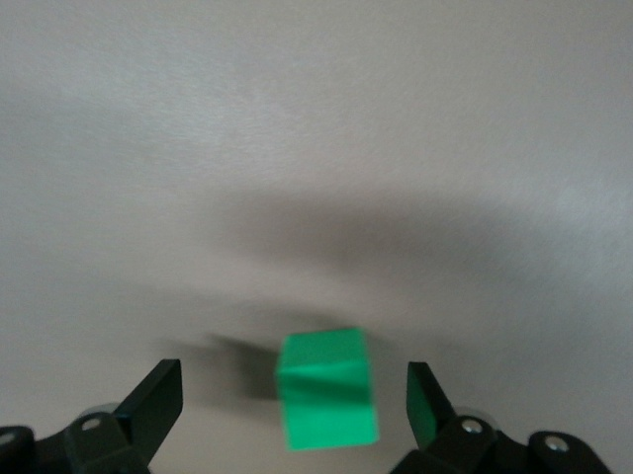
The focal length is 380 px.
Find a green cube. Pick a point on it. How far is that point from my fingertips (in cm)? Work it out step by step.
Where the fingertips would meet: pixel (295, 385), depth: about 16.4 cm
Green cube: pixel (323, 370), depth: about 13.8 cm
Ahead = object depth - fingertip depth = 13.8 - 16.4 = -2.6 cm
Right of the fingertips: about 1.2 cm
Down from the fingertips: about -1.6 cm
Straight-line distance = sqrt(ahead^2 + right^2 + down^2) = sqrt((-2.6)^2 + 1.2^2 + (-1.6)^2) = 3.3 cm
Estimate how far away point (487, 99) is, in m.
0.144
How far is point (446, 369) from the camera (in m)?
0.162
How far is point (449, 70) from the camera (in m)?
0.145
